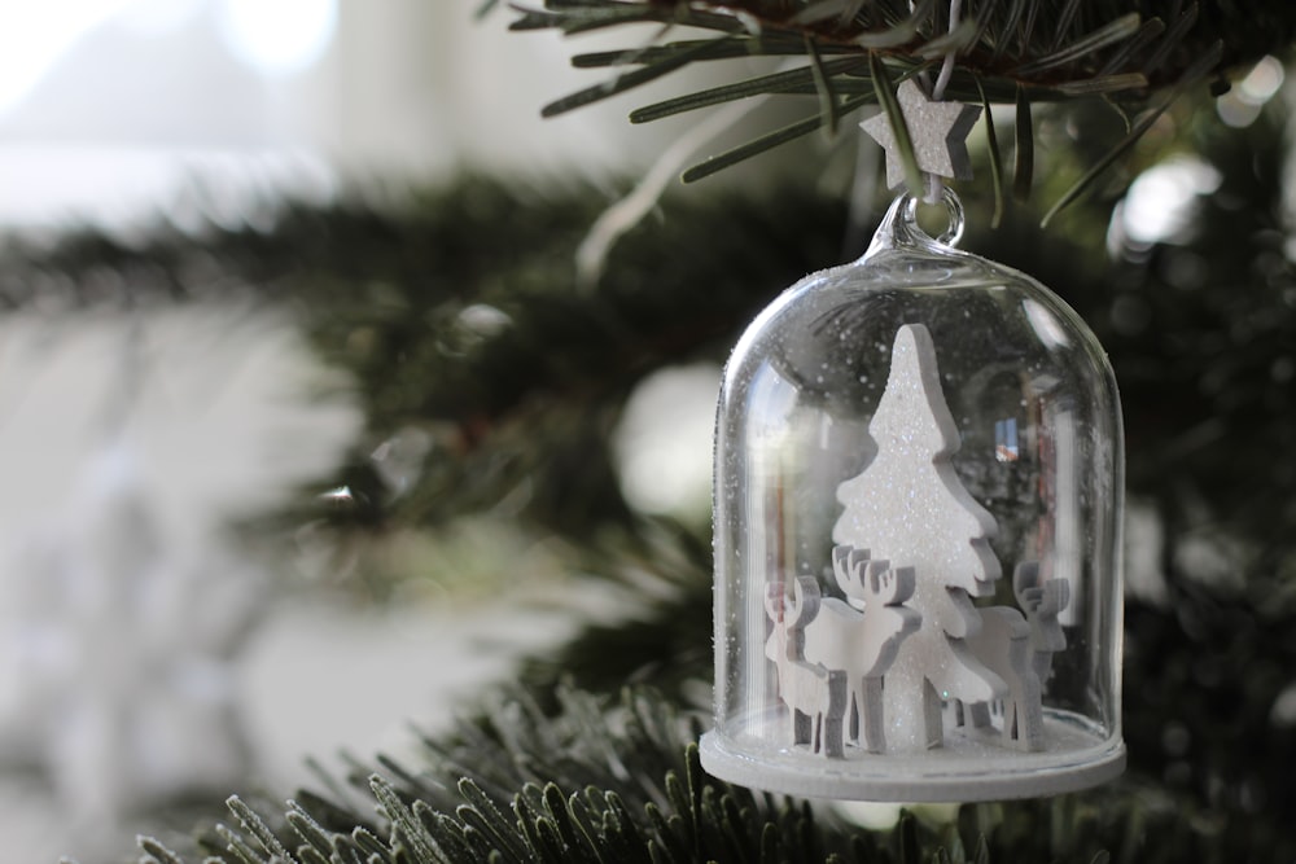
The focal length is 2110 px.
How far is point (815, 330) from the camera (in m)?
0.337
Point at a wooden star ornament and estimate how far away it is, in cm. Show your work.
Position in the image: (927, 135)
Opposite edges: (865, 121), (966, 144)
Apparent span = √((966 − 865)² + (144 − 121)²) = 104 px
Real span ≈ 1.5 cm
Depth = focal length × real span / apparent span = 2110 × 1.5 / 104 = 30.4 cm
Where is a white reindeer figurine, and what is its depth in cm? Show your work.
Position in the image: (862, 634)
Opposite edges: (865, 551), (865, 748)
Apparent span = 748 − 551 = 197 px
Real span ≈ 2.9 cm
Depth = focal length × real span / apparent span = 2110 × 2.9 / 197 = 31.1 cm
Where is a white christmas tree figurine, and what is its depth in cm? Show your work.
Position in the image: (925, 542)
Opposite edges: (902, 328), (941, 744)
Apparent span = √((941 − 902)² + (744 − 328)²) = 418 px
Real span ≈ 6.3 cm
Depth = focal length × real span / apparent span = 2110 × 6.3 / 418 = 31.8 cm
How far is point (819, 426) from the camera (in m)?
0.344
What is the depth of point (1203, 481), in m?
0.427
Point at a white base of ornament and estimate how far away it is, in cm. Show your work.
Position in the image: (923, 771)
Opposite edges: (705, 767), (1121, 763)
Apparent span = √((1121 − 705)² + (767 − 763)²) = 416 px
Real span ≈ 5.8 cm
Depth = focal length × real span / apparent span = 2110 × 5.8 / 416 = 29.4 cm
